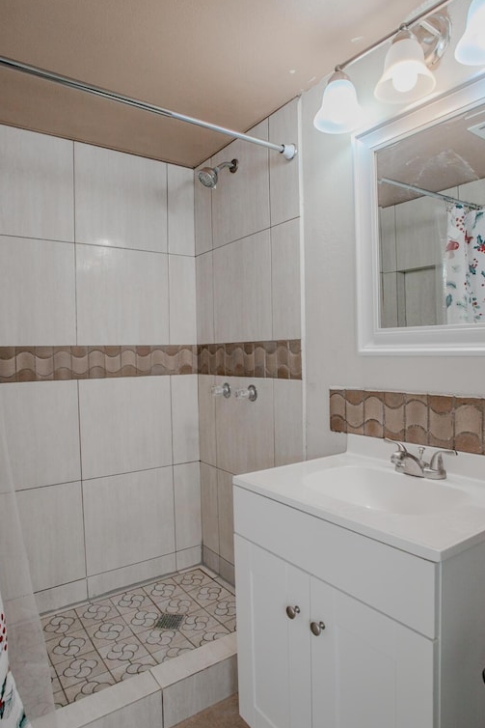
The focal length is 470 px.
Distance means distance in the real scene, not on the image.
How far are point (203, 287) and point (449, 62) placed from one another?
1.44 metres

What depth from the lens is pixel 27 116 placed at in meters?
1.92

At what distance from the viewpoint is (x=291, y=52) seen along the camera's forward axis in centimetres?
154

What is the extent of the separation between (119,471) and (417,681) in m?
1.68

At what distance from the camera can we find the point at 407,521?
0.99 meters

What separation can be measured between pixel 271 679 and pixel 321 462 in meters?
0.64

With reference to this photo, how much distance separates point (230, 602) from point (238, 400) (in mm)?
916

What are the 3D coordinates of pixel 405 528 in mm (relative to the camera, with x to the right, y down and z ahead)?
(331, 335, 946)

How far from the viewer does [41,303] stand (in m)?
2.07

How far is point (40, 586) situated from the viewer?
2058 mm

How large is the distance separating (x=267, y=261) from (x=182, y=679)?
1594mm

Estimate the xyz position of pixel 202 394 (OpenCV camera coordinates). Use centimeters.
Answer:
(-22, 16, 250)

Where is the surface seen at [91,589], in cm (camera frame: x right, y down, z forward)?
(-72, 107, 218)

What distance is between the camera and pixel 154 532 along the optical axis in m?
2.38

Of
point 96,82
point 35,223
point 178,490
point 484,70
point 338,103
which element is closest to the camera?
point 484,70

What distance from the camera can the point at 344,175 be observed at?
163 cm

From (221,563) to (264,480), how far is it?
1.23 metres

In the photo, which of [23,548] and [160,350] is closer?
[23,548]

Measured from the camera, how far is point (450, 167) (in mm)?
1311

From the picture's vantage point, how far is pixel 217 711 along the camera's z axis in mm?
1621

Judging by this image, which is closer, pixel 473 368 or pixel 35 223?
pixel 473 368

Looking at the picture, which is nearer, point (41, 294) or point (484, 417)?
point (484, 417)

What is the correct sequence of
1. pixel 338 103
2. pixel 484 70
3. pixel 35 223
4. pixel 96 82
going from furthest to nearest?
pixel 35 223, pixel 96 82, pixel 338 103, pixel 484 70
